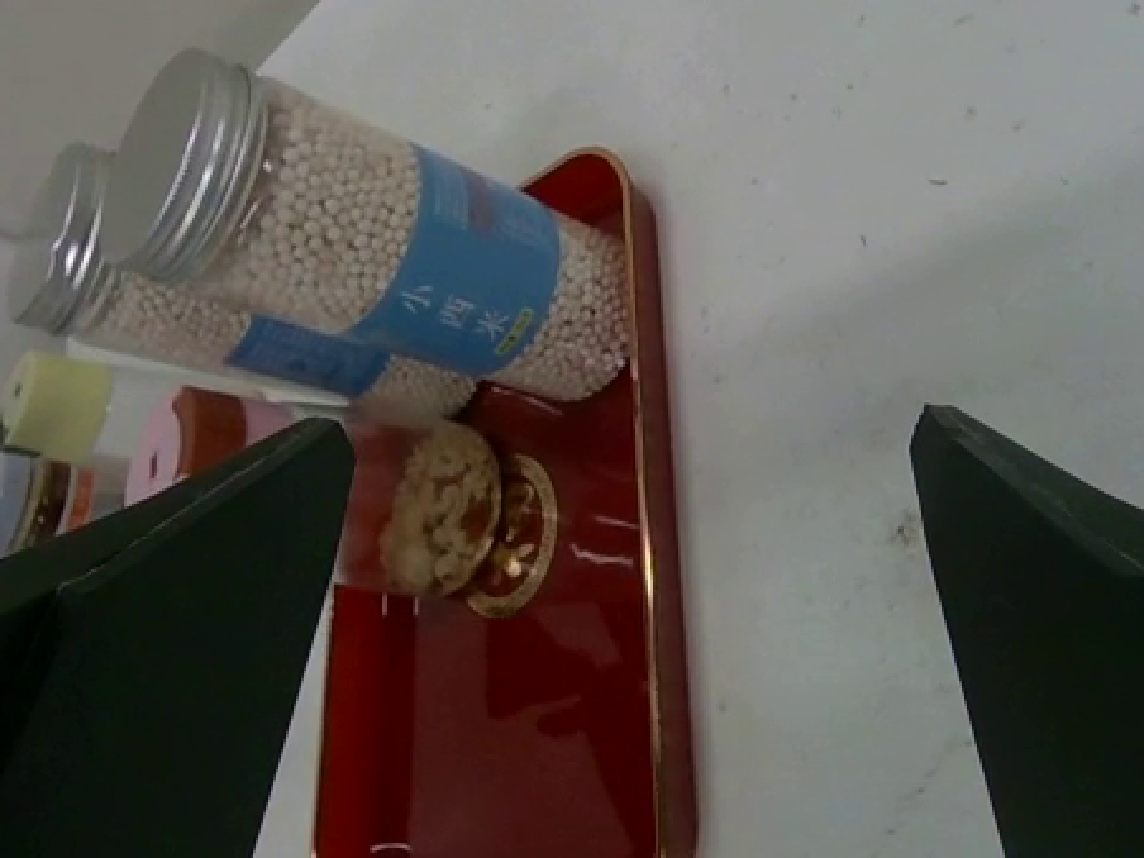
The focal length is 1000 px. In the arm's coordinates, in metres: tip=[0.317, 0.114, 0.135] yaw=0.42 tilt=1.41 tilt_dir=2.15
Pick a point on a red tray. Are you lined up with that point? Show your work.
Red tray: at (502, 752)
Going straight down, the gripper lands at: (1002, 554)
Offset right in the picture ~ -0.174 m
Offset up in the picture ~ -0.034 m
Picture right, in the arm's axes = (cos(yaw), sin(yaw)) = (cos(0.42), sin(0.42)) = (0.913, 0.408)
Picture up, in the arm's axes = (-sin(yaw), cos(yaw)) = (-0.408, 0.913)
Move = offset right * picture right + offset up * picture up = -0.174 * (0.913, 0.408) + (-0.034) * (-0.408, 0.913) = (-0.145, -0.102) m
Goal = tip + move = (0.317, 0.114) + (-0.145, -0.102) = (0.172, 0.012) m
Distance to move = sqrt((-0.145)**2 + (-0.102)**2) = 0.177 m
Lined up (within 0.02 m)? 0.177 >= 0.02, so no
